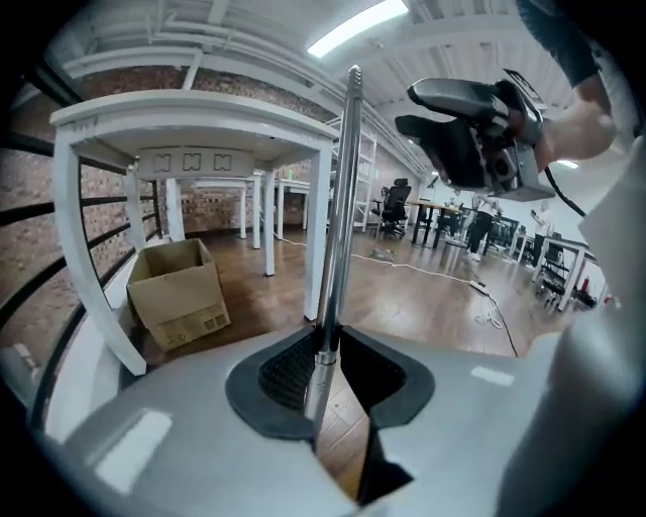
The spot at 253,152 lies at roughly 0.576m from the camera.
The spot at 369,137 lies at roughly 2.241m from the camera.
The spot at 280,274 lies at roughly 1.018m from the camera.
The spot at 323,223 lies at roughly 0.511m from the camera.
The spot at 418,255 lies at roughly 1.748m from the camera.
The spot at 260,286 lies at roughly 0.856m from the camera.
